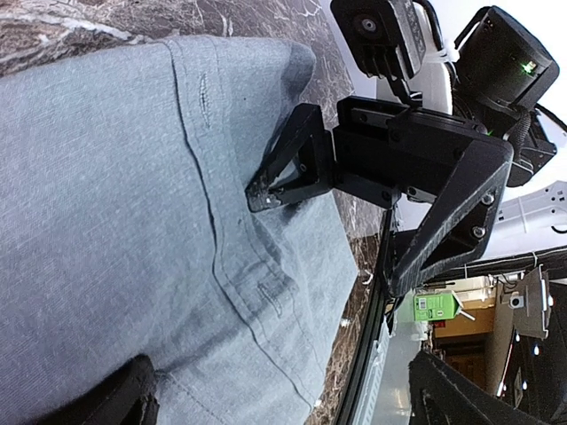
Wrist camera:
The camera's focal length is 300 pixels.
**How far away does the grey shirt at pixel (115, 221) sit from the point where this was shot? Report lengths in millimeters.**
80

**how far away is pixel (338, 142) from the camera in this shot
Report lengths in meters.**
0.208

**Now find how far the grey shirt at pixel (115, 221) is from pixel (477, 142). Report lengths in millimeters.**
151

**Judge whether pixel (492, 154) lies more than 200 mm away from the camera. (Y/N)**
N.

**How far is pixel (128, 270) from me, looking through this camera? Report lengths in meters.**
0.083

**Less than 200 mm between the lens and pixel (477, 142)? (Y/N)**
Y.

